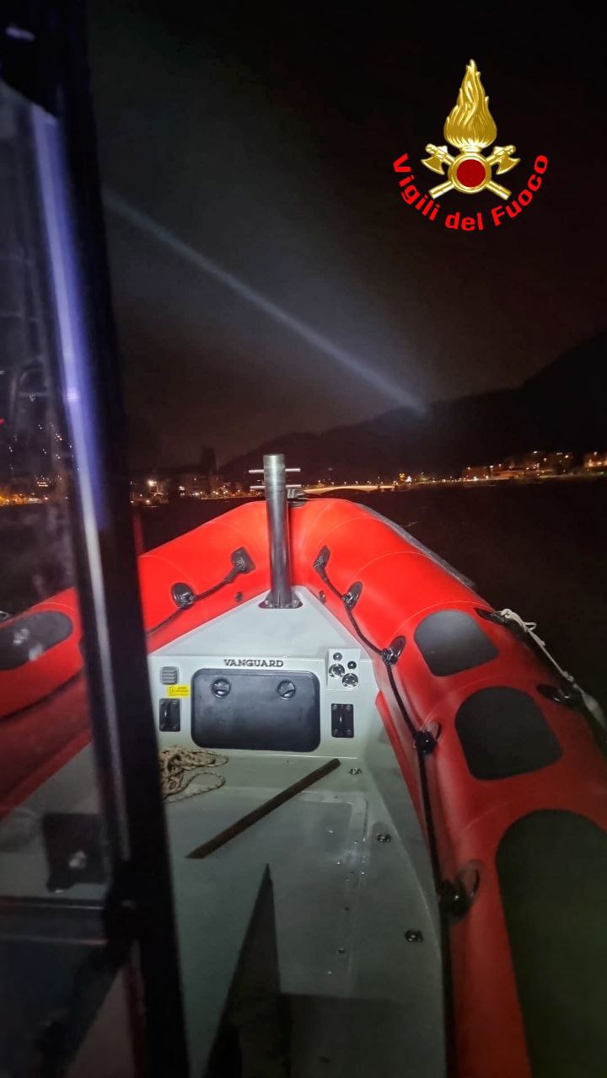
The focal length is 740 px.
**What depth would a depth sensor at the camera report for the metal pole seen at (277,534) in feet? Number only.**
10.4

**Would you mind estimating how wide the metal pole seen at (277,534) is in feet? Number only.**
0.3

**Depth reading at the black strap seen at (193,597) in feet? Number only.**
10.2

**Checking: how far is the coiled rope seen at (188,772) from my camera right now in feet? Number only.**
10.0

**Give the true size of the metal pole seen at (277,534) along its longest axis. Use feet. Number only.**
2.2

